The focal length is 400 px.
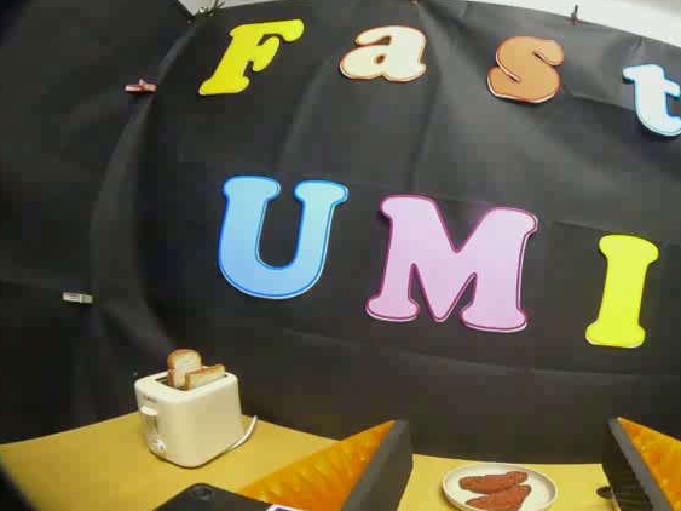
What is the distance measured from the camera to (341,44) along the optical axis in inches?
38.96

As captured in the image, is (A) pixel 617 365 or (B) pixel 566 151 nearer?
(A) pixel 617 365

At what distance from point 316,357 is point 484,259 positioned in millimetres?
440

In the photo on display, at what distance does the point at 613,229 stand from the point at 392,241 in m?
0.492

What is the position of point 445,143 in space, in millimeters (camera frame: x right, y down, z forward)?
(222, -292, 847)

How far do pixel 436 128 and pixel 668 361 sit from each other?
0.827 meters

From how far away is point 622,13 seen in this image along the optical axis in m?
0.820

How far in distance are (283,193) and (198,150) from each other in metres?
0.349

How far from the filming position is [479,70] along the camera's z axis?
0.860 meters

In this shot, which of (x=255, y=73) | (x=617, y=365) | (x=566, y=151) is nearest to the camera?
(x=617, y=365)

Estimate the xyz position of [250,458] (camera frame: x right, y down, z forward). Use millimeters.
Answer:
(-218, 422, 666)

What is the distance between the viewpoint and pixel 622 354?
2.169 feet

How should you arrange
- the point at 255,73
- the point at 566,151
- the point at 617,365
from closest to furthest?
the point at 617,365, the point at 566,151, the point at 255,73

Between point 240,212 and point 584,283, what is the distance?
32.42 inches

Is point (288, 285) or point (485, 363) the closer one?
point (485, 363)

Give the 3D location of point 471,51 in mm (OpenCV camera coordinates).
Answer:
(281, -617, 877)

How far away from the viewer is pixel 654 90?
28.26 inches

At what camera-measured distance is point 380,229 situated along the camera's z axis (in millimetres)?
854

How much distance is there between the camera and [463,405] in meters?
0.749

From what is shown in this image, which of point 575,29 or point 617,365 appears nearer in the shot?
point 617,365

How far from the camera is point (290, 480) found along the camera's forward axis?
0.338ft

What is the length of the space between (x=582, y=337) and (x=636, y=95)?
739 mm

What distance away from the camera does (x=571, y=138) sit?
767 mm
